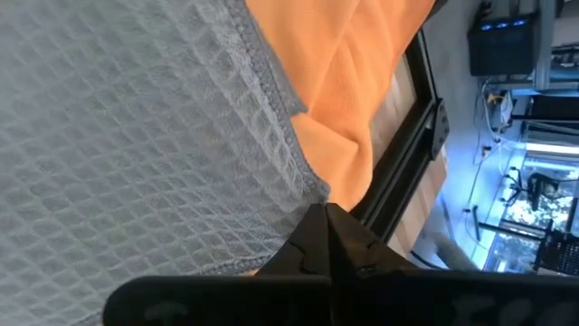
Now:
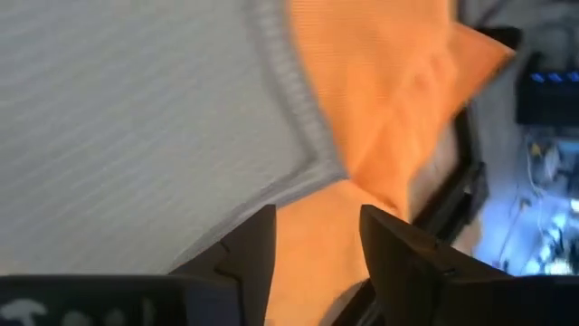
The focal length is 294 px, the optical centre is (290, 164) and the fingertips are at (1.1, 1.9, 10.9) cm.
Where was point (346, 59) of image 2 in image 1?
out of view
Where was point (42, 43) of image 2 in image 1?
out of view
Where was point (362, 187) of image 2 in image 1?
[321, 122]
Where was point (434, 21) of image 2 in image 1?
out of view
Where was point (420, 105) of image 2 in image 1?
[370, 41]
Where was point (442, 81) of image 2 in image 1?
[390, 17]
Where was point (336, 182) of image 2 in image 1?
[295, 115]
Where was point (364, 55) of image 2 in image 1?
out of view
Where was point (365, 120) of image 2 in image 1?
[316, 51]
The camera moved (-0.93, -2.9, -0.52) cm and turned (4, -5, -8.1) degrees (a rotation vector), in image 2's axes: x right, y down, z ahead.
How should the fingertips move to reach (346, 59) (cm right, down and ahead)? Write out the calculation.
In image 1: out of view, so can't triangulate
Estimated depth ≈ 21.2 cm
Right of the camera = (x − centre x) × depth / focal length = (346 − 290) × 21.2 / 294 = 4.0 cm
Down from the camera = (y − centre y) × depth / focal length = (59 − 164) × 21.2 / 294 = -7.6 cm
Offset = (right, down, depth) − fingertips = (4.0, -7.6, 21.2) − (1.1, 1.9, 10.9) = (2.9, -9.5, 10.3) cm
Between the fingers? no
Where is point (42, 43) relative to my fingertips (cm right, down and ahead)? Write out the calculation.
In image 1: out of view, so can't triangulate
Estimated depth ≈ 12.1 cm
Right of the camera ≈ -10.4 cm
Down from the camera ≈ -5.1 cm
Offset = (right, down, depth) − fingertips = (-10.4, -5.1, 12.1) − (1.1, 1.9, 10.9) = (-11.5, -7.0, 1.2) cm
Between the fingers? no
